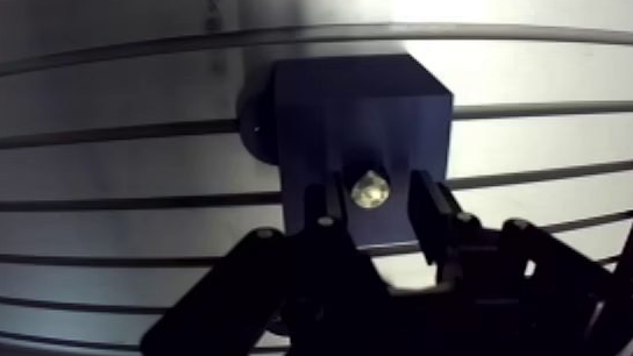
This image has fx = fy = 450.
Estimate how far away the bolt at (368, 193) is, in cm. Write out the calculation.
True size: about 1.6 cm
Edges: (357, 205), (383, 179)
Size in the image = sqrt((383 - 357)^2 + (205 - 179)^2) = 37 px
Depth = focal length * true size / size in the image = 450 * 1.6 / 37 = 19.5 cm
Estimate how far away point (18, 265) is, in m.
0.30
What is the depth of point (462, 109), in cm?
26.1
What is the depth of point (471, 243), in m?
0.12
